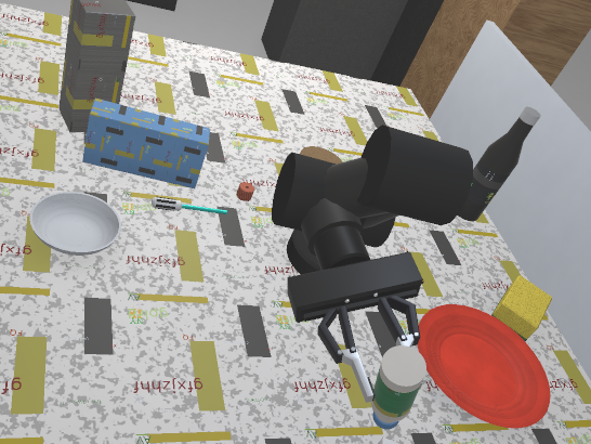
Ranking the bottle at (397,384) and the surface at (310,307) by depth, the farther comes out as the surface at (310,307).
Measured in 3D, the distance from the bowl at (75,223) to the surface at (318,292) is 14.4 inches.
The bowl at (75,223) appears at a camera distance of 33.9 inches.
Ranking the surface at (489,227) and the surface at (125,148) by depth, the farther comes out as the surface at (489,227).
The distance separating the surface at (125,148) and the bottle at (397,384) is roughly 22.2 inches.
The straight-line distance between the surface at (489,227) and the surface at (310,307) is 25.1 inches.
Between the surface at (416,284) and the surface at (446,40), the one closer to the camera is the surface at (416,284).
